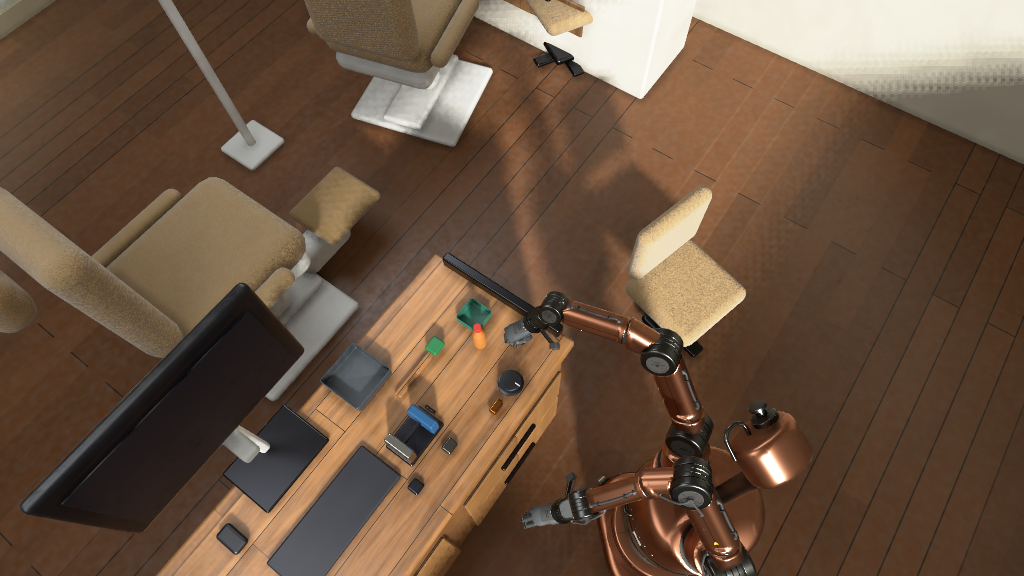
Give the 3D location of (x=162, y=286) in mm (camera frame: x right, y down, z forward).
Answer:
(-1424, -6, 2621)

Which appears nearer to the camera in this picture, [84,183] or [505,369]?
[505,369]

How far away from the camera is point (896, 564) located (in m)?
2.808

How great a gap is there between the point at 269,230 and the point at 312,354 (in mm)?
791

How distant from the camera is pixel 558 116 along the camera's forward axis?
395.1 centimetres

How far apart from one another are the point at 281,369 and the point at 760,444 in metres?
1.160

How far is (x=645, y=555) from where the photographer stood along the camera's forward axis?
6.629ft

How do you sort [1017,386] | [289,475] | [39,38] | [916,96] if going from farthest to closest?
[39,38] > [916,96] > [1017,386] > [289,475]

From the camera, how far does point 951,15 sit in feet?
10.940

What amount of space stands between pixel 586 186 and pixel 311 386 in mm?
1865

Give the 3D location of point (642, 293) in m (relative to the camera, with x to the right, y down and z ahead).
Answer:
(0.588, 0.025, 2.897)

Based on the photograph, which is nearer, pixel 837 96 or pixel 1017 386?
pixel 1017 386

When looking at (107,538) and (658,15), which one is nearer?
(107,538)

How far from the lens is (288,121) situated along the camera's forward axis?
3.989 meters

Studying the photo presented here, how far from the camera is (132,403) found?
1.277 m

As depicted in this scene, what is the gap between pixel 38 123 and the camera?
4.035 m

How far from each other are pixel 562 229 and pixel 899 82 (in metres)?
2.188

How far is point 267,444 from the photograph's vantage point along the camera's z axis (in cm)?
216.4

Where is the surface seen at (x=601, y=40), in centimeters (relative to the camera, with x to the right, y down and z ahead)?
(52.8, -146.0, 379.5)

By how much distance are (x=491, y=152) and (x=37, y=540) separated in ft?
9.773

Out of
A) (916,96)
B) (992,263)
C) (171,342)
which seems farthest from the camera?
(916,96)

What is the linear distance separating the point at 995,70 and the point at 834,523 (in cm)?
253.0

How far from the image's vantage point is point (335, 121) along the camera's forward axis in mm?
3980
